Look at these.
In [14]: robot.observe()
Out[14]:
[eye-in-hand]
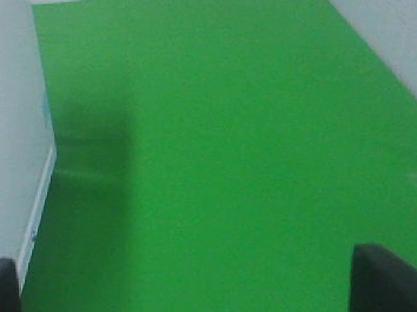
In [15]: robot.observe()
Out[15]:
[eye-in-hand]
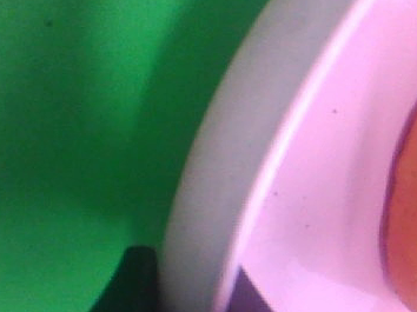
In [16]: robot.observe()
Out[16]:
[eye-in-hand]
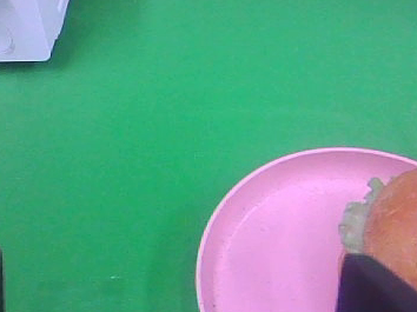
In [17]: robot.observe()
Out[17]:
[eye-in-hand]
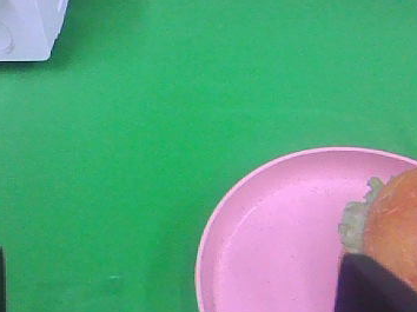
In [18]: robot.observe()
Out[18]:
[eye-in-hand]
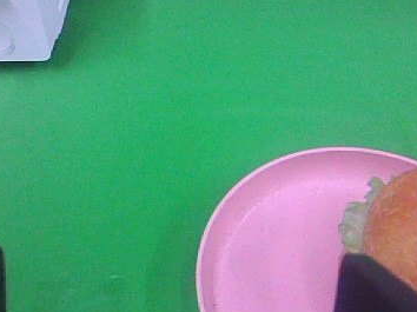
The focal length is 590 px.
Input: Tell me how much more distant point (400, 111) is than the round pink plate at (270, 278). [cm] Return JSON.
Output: {"estimate_cm": 12.1}
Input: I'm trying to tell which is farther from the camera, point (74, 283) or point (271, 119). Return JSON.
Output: {"estimate": "point (271, 119)"}
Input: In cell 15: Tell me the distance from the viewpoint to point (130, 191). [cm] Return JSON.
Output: {"estimate_cm": 13.9}
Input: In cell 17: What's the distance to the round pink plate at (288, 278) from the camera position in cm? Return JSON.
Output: {"estimate_cm": 34.3}
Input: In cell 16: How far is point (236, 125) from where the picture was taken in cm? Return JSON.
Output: {"estimate_cm": 43.7}
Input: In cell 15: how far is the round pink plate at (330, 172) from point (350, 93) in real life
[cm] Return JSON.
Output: {"estimate_cm": 1.9}
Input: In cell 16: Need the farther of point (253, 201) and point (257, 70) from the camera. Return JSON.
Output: {"estimate": "point (257, 70)"}
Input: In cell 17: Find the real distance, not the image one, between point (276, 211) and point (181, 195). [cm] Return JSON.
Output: {"estimate_cm": 6.9}
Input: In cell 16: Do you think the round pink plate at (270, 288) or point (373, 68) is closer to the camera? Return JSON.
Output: {"estimate": "round pink plate at (270, 288)"}
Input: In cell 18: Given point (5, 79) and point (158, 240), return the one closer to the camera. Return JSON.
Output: {"estimate": "point (158, 240)"}
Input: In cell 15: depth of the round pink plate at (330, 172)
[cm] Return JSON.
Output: {"estimate_cm": 13.8}
